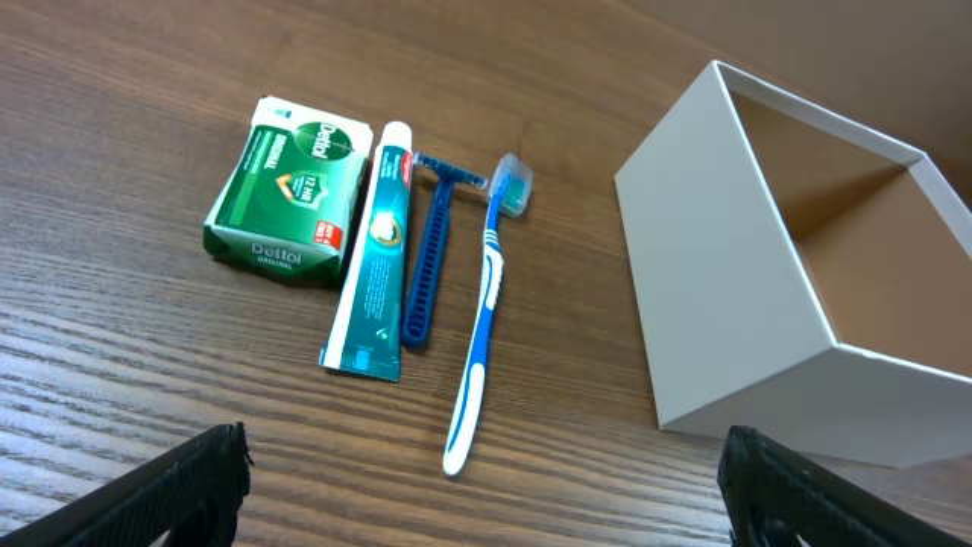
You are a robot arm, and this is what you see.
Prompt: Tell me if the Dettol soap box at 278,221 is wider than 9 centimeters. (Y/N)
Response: N

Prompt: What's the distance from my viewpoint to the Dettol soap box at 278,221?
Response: 20.5 centimeters

